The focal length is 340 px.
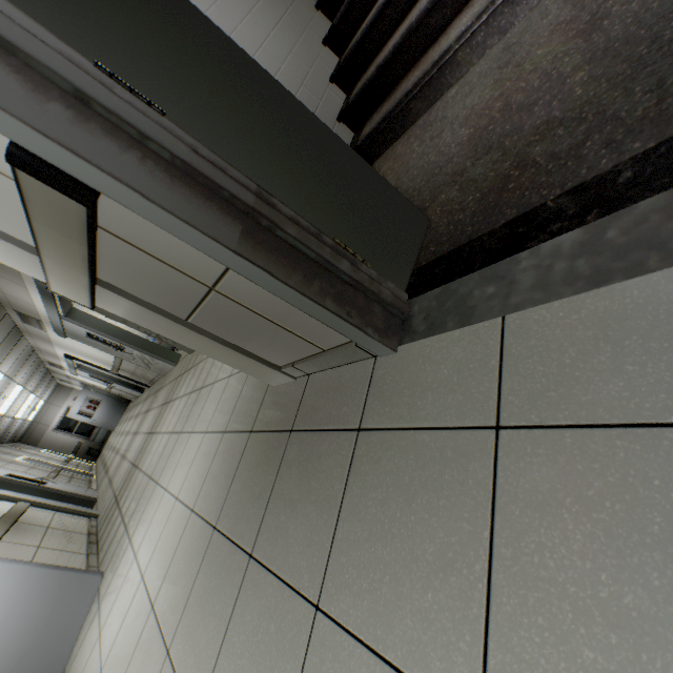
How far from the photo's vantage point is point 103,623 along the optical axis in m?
2.54

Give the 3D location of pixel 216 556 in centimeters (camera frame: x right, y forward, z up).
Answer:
(-56, 156, -102)

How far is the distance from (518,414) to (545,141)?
90cm

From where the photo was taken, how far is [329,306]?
3.47 feet

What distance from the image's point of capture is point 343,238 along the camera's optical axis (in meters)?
1.17

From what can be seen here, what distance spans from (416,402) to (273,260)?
59 centimetres

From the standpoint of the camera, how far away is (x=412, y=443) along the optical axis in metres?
0.93

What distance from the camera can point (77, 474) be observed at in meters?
10.5

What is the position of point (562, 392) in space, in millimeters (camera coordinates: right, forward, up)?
(456, 680, -114)

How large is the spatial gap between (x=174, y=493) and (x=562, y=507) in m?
2.80

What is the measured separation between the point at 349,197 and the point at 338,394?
0.75 metres

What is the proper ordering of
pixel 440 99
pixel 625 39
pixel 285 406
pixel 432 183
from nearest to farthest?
pixel 625 39 → pixel 432 183 → pixel 285 406 → pixel 440 99

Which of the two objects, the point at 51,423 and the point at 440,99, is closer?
the point at 440,99

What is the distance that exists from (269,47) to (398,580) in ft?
9.99

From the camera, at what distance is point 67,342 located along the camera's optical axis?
8.16 metres

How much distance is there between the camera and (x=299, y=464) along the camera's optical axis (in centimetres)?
136

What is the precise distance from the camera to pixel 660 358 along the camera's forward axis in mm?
577

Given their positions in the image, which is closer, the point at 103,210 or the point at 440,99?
the point at 103,210

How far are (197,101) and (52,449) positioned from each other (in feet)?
71.4

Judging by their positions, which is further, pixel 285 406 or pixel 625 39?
pixel 285 406

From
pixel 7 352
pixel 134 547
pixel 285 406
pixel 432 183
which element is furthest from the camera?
pixel 7 352

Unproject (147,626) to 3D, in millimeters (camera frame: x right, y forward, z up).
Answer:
(-1025, 1828, -1574)

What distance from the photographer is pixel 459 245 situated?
118cm
